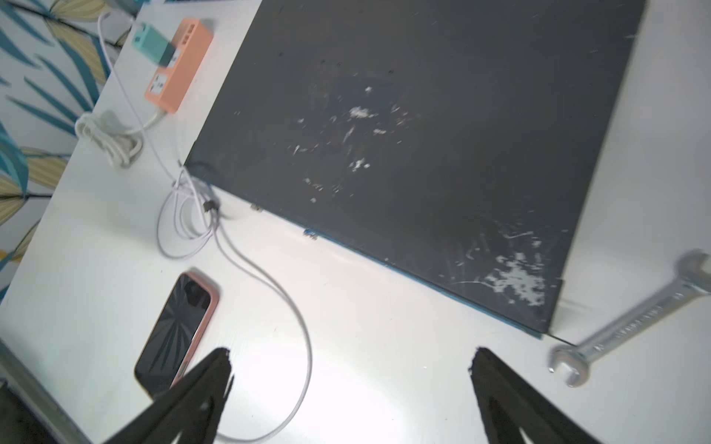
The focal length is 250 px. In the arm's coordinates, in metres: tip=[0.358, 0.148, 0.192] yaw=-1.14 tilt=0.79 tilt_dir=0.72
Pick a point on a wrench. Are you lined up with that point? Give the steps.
Wrench: pixel (645, 315)
Where the gripper would land, going straight down: (398, 319)
Error right in the picture ≈ 0.199 m
Error up in the picture ≈ 0.009 m
Picture right, in the arm's axes = (cos(yaw), sin(yaw)) = (cos(-1.14), sin(-1.14)) = (0.418, -0.909)
Picture up, in the arm's axes = (-sin(yaw), cos(yaw)) = (0.909, 0.418)
Move = error right · picture right + error up · picture up = 0.199 · (0.418, -0.909) + 0.009 · (0.909, 0.418) = (0.091, -0.177) m
Target = tip + move = (0.358, 0.148) + (0.091, -0.177) = (0.449, -0.029) m
Distance to move = √(0.091² + (-0.177)²) = 0.199 m
Lined up (within 0.02 m)? 0.199 ≥ 0.02, so no
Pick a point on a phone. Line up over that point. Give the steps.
Phone: pixel (191, 302)
Where the gripper would land, going straight down: (398, 319)
Error right in the picture ≈ -0.275 m
Error up in the picture ≈ 0.012 m
Picture right, in the arm's axes = (cos(yaw), sin(yaw)) = (cos(-1.14), sin(-1.14)) = (0.418, -0.909)
Picture up, in the arm's axes = (-sin(yaw), cos(yaw)) = (0.909, 0.418)
Move = error right · picture right + error up · picture up = -0.275 · (0.418, -0.909) + 0.012 · (0.909, 0.418) = (-0.104, 0.255) m
Target = tip + move = (0.358, 0.148) + (-0.104, 0.255) = (0.254, 0.403) m
Distance to move = √((-0.104)² + 0.255²) = 0.275 m
Lined up before moving (within 0.02 m)? 0.275 ≥ 0.02, so no
